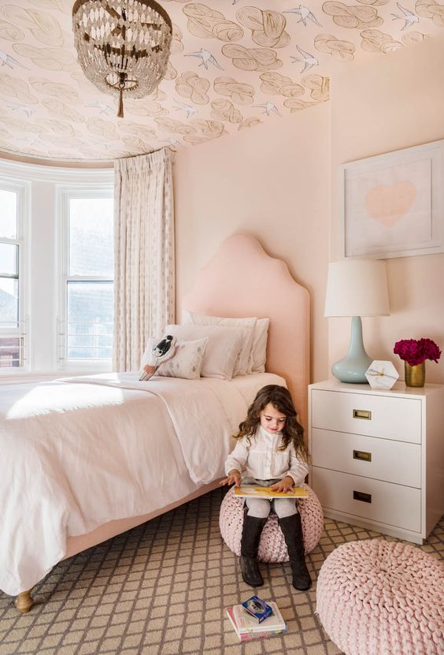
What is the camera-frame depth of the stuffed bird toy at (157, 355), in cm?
270.7
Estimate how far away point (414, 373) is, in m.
2.271
